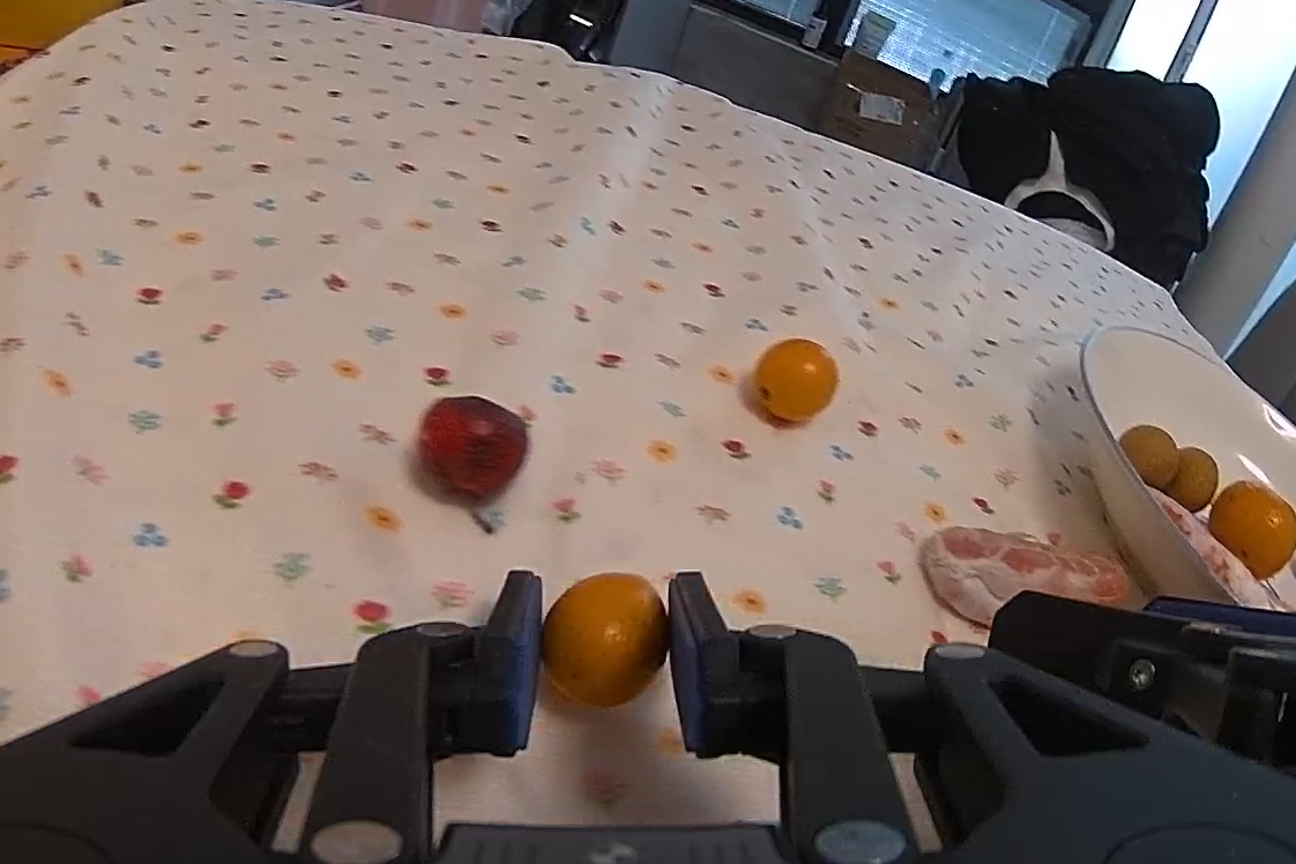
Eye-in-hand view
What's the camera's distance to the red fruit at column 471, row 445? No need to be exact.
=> 7 in.
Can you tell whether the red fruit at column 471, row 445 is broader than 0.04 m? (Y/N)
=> N.
